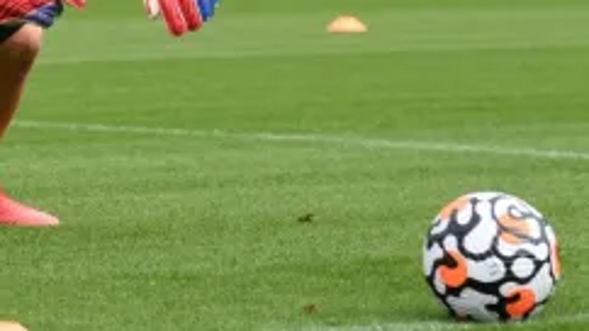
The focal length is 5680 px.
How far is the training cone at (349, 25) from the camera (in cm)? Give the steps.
Edge pixels: (326, 27), (367, 27)
Physical size ≈ 26.1 cm
Size in the image = 367 - 326 = 41 px
Depth = focal length * physical size / size in the image = 5680 * 26.1 / 41 = 3615.8 cm
